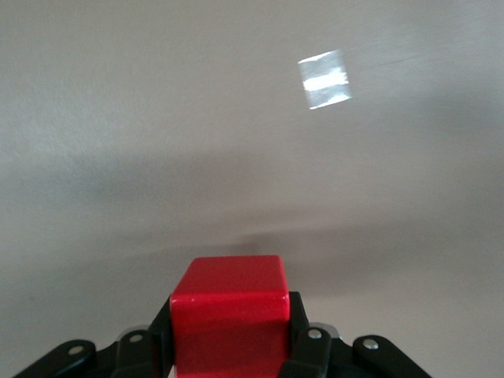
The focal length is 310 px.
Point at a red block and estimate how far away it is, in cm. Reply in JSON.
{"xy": [230, 301], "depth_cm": 12.5}
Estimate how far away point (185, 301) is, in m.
0.125
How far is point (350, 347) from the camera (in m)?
0.113
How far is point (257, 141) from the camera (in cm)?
19.6
